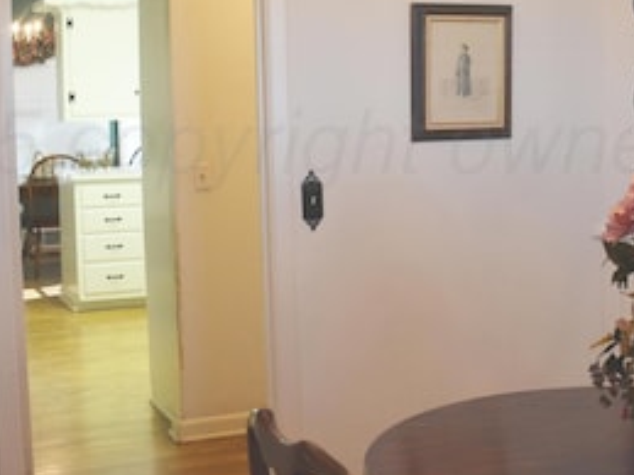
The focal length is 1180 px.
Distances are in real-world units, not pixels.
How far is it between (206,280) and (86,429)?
2.77 ft

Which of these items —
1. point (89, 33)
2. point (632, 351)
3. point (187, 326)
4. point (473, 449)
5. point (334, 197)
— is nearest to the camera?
point (632, 351)

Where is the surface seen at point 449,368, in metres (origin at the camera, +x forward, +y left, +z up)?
(3.95, -0.44, -0.43)

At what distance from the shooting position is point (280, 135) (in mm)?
3667

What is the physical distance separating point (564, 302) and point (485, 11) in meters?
1.03

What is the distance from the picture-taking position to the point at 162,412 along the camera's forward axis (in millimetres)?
5260

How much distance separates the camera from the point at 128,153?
30.9 ft

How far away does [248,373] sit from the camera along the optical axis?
4953 millimetres

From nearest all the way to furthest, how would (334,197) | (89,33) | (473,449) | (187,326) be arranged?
(473,449) → (334,197) → (187,326) → (89,33)

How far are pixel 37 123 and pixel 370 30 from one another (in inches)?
268

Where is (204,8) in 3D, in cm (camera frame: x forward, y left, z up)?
(476, 45, 92)

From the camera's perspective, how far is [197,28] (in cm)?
475

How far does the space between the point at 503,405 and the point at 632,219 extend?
2.57 feet

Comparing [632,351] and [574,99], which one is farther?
[574,99]

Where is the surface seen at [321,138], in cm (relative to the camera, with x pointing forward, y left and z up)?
(372, -2, 31)

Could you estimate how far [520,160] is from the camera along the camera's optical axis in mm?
3952

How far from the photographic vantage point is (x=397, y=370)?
3.90 metres

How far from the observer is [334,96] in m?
3.72

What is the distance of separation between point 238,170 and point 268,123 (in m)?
1.30

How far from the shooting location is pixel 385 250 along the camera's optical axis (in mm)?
3832

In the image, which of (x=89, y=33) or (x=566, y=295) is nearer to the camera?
(x=566, y=295)

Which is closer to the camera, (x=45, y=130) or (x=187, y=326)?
(x=187, y=326)

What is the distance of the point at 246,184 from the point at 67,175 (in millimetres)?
3361
